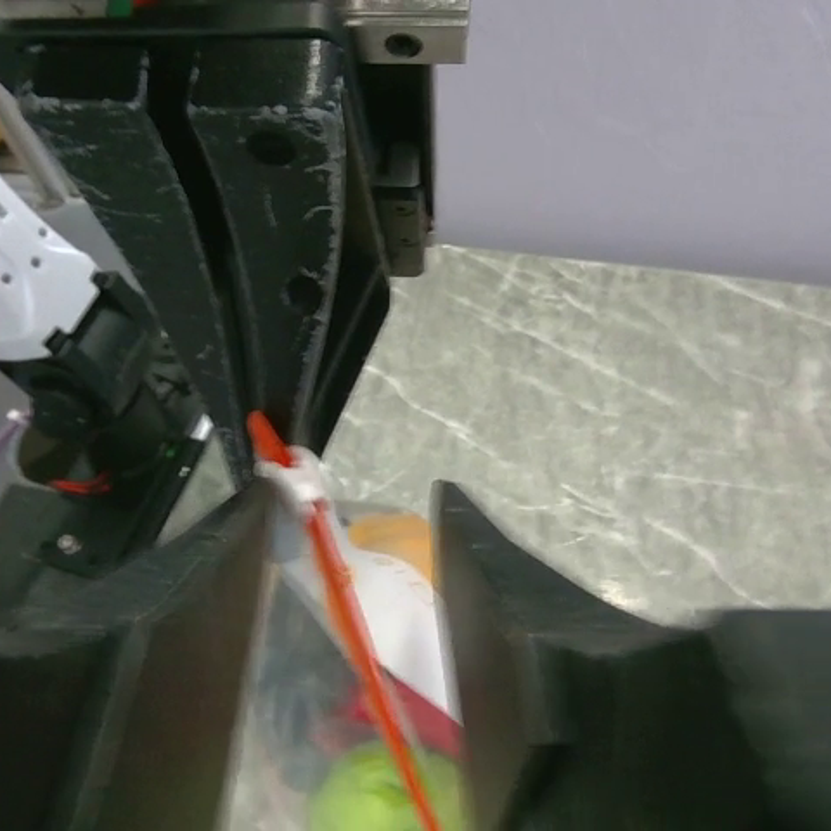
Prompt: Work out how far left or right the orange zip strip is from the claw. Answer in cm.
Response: left by 1.5 cm

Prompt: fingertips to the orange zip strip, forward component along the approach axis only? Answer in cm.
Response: 0.7 cm

